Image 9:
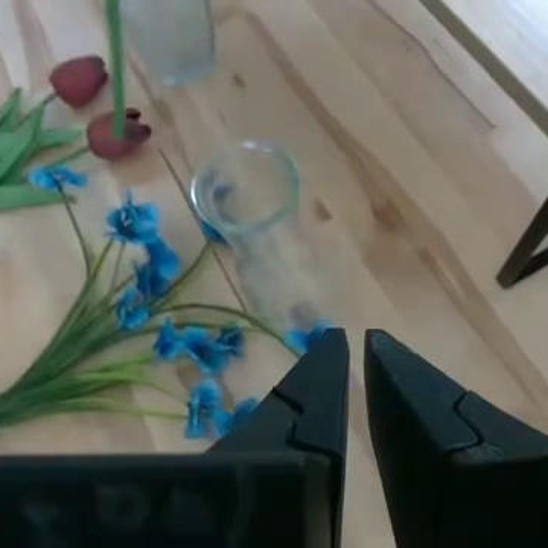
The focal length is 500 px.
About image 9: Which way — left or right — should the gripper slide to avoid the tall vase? Right.
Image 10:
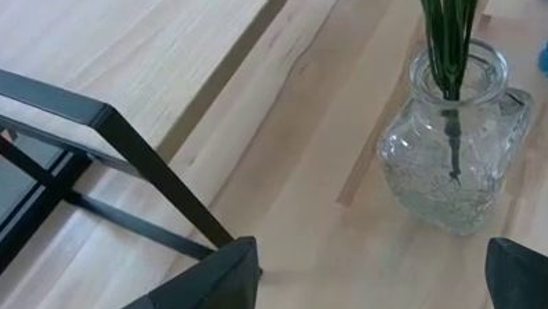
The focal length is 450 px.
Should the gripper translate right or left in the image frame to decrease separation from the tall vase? Right.
